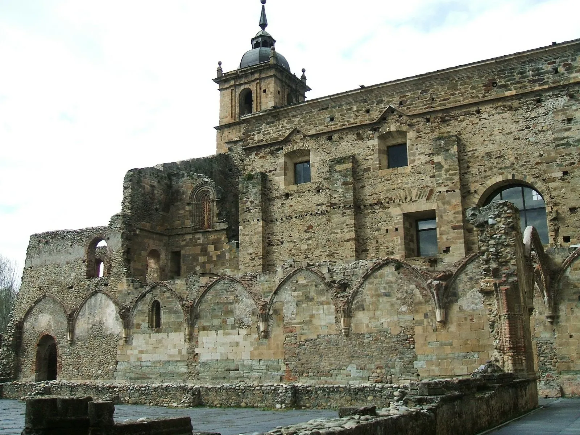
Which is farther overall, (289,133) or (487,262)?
(289,133)

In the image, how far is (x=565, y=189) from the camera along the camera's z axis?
19438mm

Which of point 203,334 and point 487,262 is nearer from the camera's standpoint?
point 487,262

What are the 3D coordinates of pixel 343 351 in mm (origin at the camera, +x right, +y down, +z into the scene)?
(1373, 3426, 17578)

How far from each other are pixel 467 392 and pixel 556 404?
4442 mm

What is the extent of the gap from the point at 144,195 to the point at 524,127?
1317 cm

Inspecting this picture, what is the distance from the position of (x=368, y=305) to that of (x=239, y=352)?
405cm

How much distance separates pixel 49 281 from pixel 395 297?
42.6 feet

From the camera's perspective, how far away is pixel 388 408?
8.48m

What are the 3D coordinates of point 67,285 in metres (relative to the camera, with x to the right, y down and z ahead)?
(-7.61, 2.33, 23.58)

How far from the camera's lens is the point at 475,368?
1559cm

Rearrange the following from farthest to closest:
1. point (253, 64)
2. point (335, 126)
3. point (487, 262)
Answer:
point (253, 64), point (335, 126), point (487, 262)

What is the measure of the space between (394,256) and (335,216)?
239cm

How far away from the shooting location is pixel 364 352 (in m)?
17.3

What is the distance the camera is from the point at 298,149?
78.2 feet

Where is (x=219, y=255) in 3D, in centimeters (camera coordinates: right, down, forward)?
(-254, 135, 2483)

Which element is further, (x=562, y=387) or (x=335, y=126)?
(x=335, y=126)

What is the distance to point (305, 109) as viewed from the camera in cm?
2403

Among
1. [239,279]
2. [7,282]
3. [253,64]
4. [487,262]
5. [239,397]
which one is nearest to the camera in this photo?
[487,262]

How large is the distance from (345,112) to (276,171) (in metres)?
3.15

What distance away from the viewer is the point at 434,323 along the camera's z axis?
651 inches

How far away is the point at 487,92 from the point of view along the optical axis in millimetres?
21000

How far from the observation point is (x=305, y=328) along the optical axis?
18.3 m
